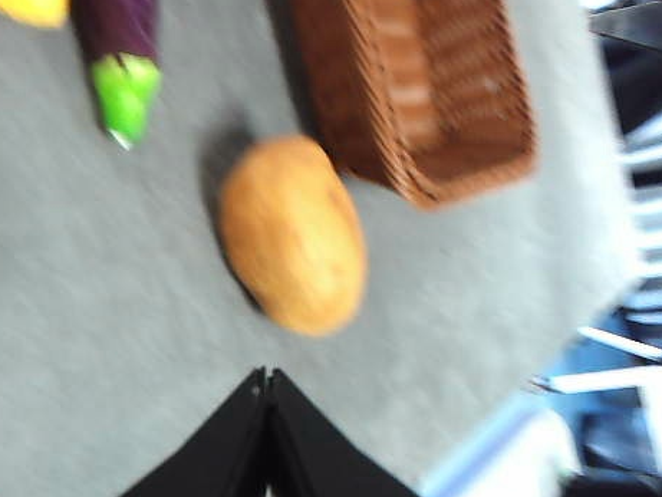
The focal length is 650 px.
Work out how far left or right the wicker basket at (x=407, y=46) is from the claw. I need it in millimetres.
Right by 98 millimetres
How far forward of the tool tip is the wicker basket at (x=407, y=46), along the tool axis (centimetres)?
36.4 centimetres
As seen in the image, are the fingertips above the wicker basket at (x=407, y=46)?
No
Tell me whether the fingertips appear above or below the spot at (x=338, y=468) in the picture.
Above
